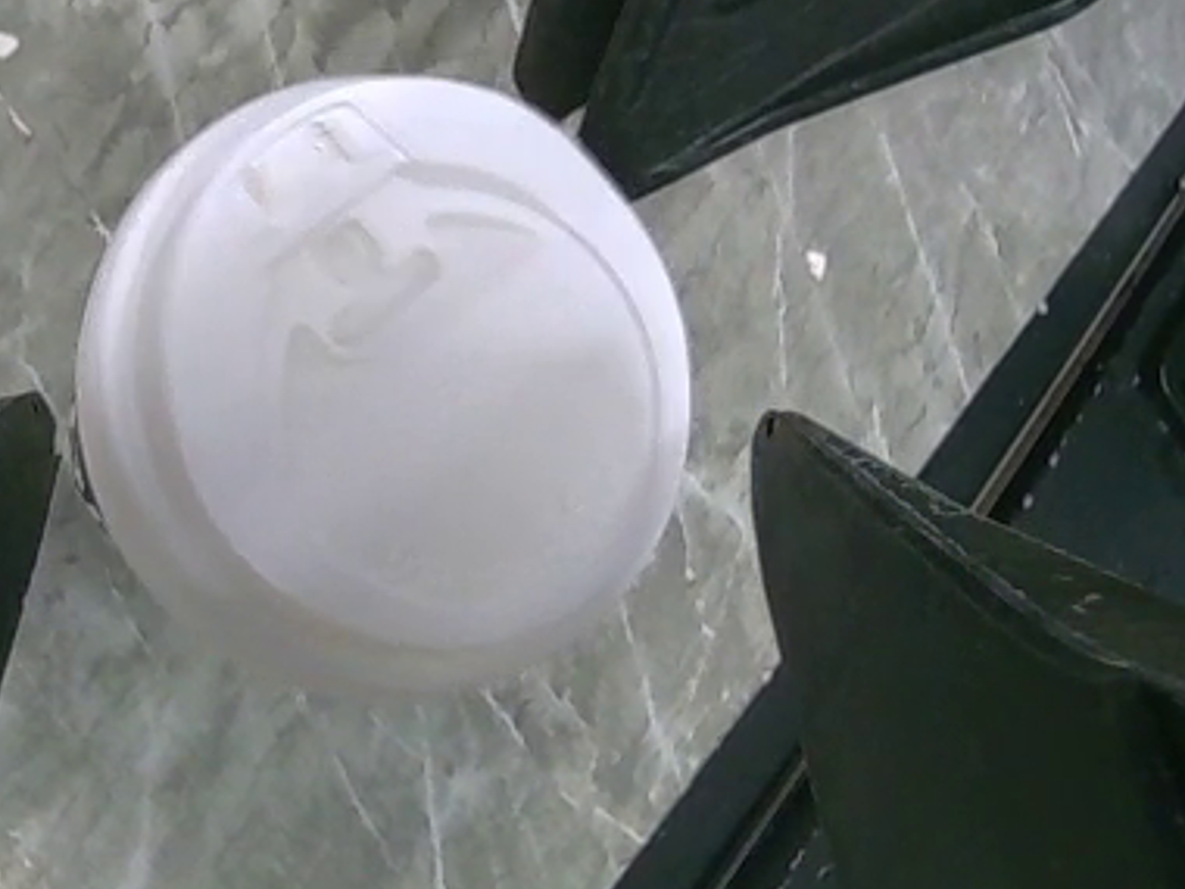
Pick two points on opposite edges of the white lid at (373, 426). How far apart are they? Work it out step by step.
Physical size ≈ 7.8 cm
Opposite edges: (303, 636), (487, 92)
Size in the image = √((487 − 303)² + (636 − 92)²) = 574 px
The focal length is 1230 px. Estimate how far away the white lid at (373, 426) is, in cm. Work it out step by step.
Distance from the camera = focal length × physical size / size in the image = 1230 × 7.8 / 574 = 16.7 cm
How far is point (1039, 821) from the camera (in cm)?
7.7
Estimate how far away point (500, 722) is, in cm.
30.4
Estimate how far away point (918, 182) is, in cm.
41.0
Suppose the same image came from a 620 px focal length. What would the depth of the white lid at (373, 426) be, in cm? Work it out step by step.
Distance from the camera = focal length × physical size / size in the image = 620 × 7.8 / 574 = 8.4 cm
